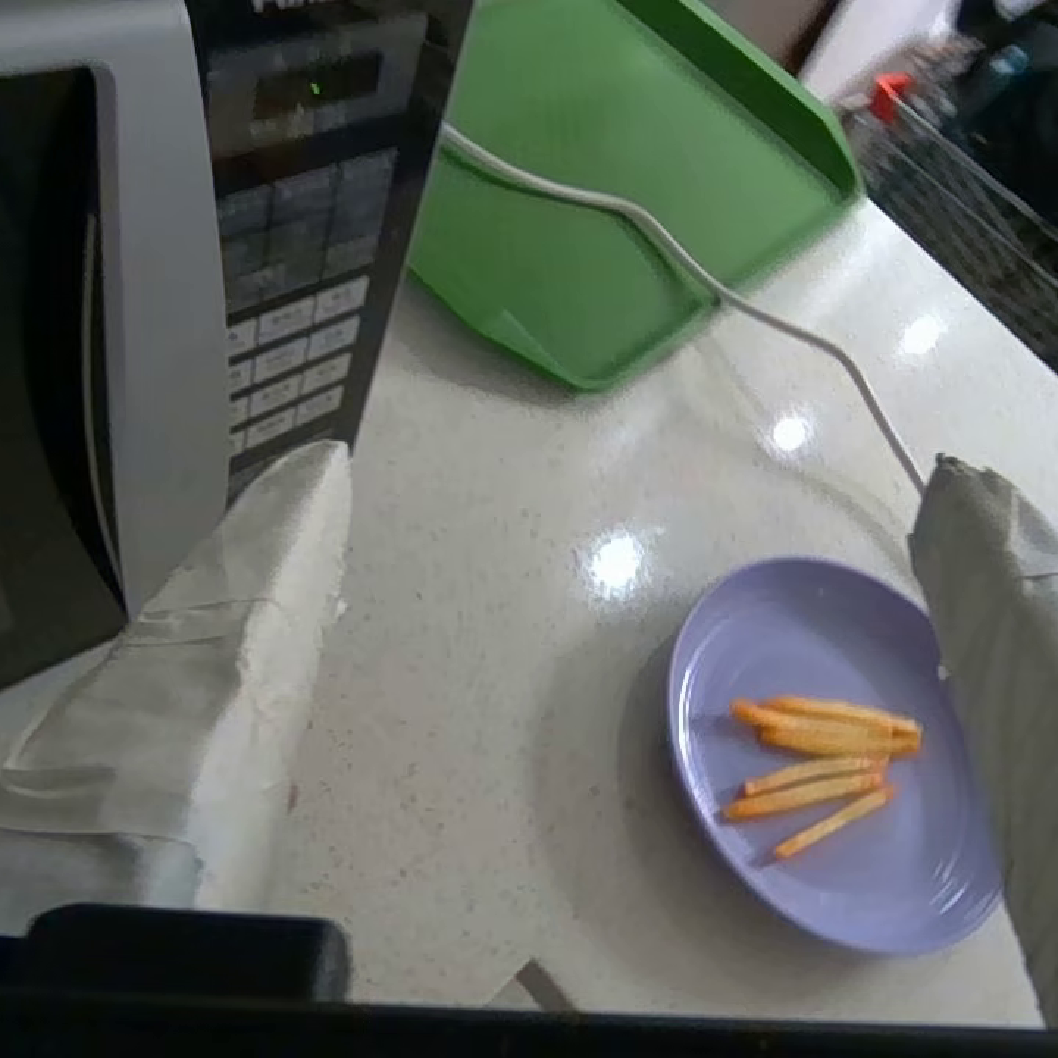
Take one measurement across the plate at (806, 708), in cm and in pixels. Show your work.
Physical size ≈ 18.2 cm
Opposite edges: (763, 563), (880, 952)
Apparent size = sqrt((880 - 763)^2 + (952 - 563)^2) = 406 px
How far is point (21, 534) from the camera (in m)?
0.283
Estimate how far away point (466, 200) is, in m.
0.551
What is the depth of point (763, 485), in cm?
52.9
